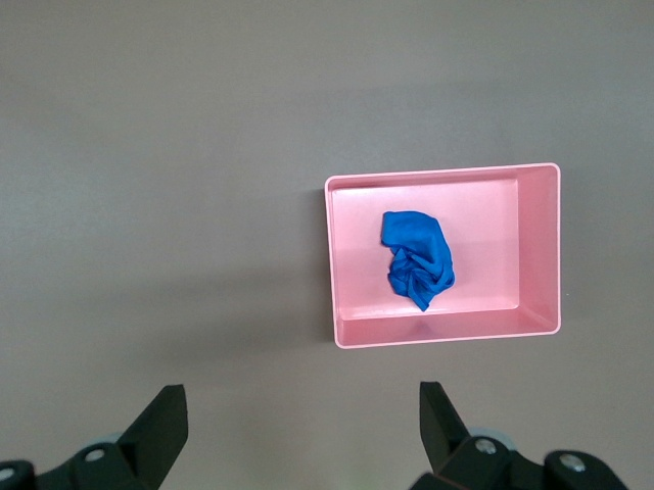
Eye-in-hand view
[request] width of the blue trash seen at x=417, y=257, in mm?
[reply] 91 mm.
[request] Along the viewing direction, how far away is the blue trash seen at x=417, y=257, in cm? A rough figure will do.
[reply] 58 cm.
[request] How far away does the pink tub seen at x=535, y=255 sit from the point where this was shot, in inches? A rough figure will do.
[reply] 23 in.
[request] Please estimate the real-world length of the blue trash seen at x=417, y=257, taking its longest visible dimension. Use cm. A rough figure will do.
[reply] 15 cm.
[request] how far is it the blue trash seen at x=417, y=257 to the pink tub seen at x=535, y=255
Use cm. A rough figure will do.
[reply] 18 cm.
